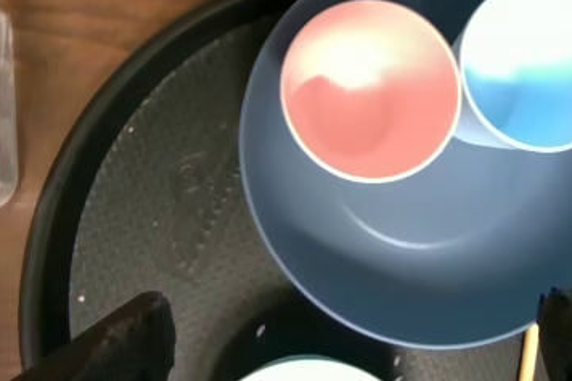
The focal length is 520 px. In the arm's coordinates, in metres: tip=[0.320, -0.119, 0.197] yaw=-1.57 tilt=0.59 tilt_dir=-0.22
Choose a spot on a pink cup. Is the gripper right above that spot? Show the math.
Pink cup: pixel (371, 90)
Spot straight below the gripper: (304, 237)
Gap right in the picture ≈ 0.027 m
Gap up in the picture ≈ 0.069 m
Picture right, in the arm's axes = (cos(yaw), sin(yaw)) = (cos(-1.57), sin(-1.57)) = (0.001, -1.000)
Picture up, in the arm's axes = (-sin(yaw), cos(yaw)) = (1.000, 0.001)
Move = gap right × picture right + gap up × picture up = 0.027 × (0.001, -1.000) + 0.069 × (1.000, 0.001) = (0.069, -0.027) m
Target = tip + move = (0.320, -0.119) + (0.069, -0.027) = (0.389, -0.146) m
Distance to move = √(0.069² + (-0.027)²) = 0.074 m
Lined up (within 0.02 m)? 0.074 ≥ 0.02, so no
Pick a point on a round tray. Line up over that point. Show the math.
Round tray: pixel (142, 227)
Spot straight below the gripper: (304, 237)
Gap right in the picture ≈ -0.087 m
Gap up in the picture ≈ 0.003 m
Picture right, in the arm's axes = (cos(yaw), sin(yaw)) = (cos(-1.57), sin(-1.57)) = (0.001, -1.000)
Picture up, in the arm's axes = (-sin(yaw), cos(yaw)) = (1.000, 0.001)
Move = gap right × picture right + gap up × picture up = -0.087 × (0.001, -1.000) + 0.003 × (1.000, 0.001) = (0.003, 0.087) m
Target = tip + move = (0.320, -0.119) + (0.003, 0.087) = (0.323, -0.032) m
Distance to move = √(0.003² + 0.087²) = 0.087 m
Lined up before the move (within 0.02 m)? 0.087 ≥ 0.02, so no
